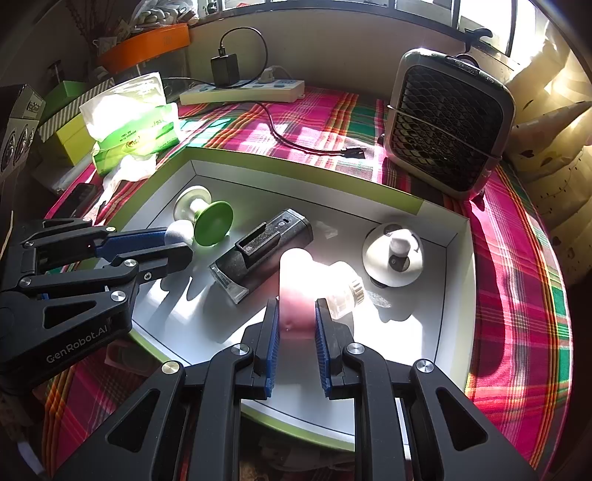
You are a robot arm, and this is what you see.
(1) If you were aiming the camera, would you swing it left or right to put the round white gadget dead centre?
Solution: right
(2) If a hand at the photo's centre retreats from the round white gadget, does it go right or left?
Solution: left
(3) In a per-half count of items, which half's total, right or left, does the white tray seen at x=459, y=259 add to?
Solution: right
